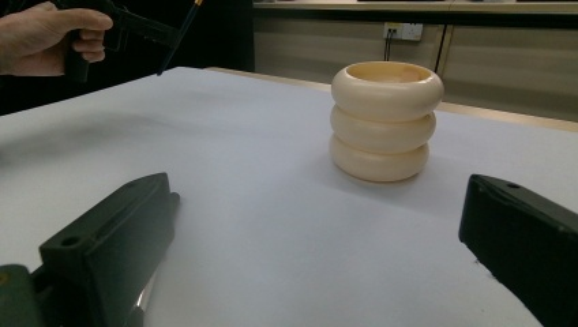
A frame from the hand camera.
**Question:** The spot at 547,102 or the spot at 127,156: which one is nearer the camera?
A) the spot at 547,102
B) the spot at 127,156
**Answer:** B

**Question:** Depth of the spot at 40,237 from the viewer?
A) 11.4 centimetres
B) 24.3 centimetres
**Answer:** B

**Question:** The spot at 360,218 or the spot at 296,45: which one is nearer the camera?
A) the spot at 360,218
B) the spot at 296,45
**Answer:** A

